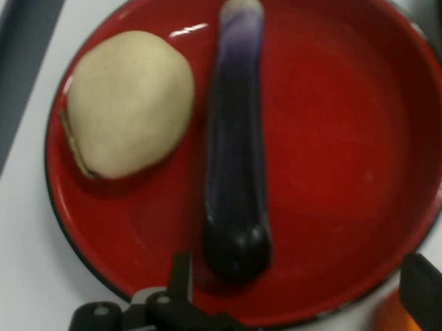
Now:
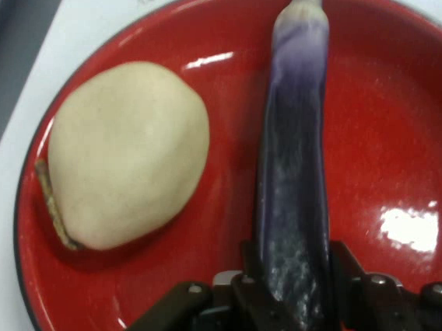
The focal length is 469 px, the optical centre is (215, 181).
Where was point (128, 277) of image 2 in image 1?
[135, 201]
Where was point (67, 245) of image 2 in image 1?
[86, 174]
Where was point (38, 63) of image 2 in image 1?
[56, 32]
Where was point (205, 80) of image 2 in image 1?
[192, 42]
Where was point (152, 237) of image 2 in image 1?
[152, 171]
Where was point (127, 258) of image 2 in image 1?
[133, 187]
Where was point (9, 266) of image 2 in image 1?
[43, 196]
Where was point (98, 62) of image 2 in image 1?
[104, 31]
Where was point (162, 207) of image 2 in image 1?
[156, 144]
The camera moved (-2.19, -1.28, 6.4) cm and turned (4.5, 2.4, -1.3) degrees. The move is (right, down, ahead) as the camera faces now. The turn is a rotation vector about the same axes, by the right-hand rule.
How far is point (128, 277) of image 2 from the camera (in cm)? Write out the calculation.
In image 1: (135, 201)
Lens distortion: small
Without the rotation = (135, 201) rotated by (-4.5, -2.4, 1.3) degrees = (113, 236)
Disparity in y = 236 - 277 = -41 px
Pixels from centre = 236 - 181 = 55 px
Depth = (focal length · move down - pixels from centre · move ahead) / disparity = (469 · (-1.28) - 55 · 6.4) / (-41) = (-600.32 - 352) / (-41) = -952.32 / (-41) = 23.2 cm
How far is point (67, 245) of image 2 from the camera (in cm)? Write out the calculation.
In image 1: (86, 174)
Lens distortion: small
Without the rotation = (86, 174) rotated by (-4.5, -2.4, 1.3) degrees = (64, 208)
Disparity in y = 208 - 245 = -37 px
Pixels from centre = 208 - 181 = 27 px
Depth = (focal length · move down - pixels from centre · move ahead) / disparity = (469 · (-1.28) - 27 · 6.4) / (-37) = (-600.32 - 172.8) / (-37) = -773.12 / (-37) = 20.9 cm
